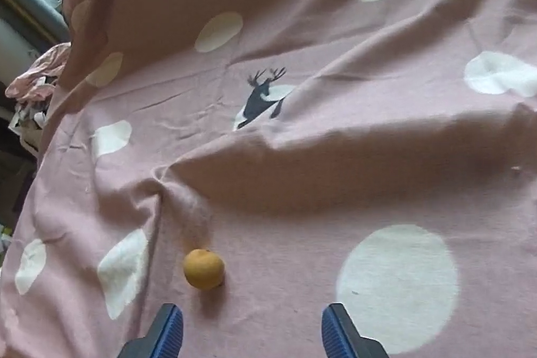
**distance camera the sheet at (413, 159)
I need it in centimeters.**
about 16.5 cm

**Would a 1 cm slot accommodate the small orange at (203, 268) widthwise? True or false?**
false

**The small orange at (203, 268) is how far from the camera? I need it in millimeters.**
about 197 mm

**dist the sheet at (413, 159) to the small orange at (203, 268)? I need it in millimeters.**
about 139 mm

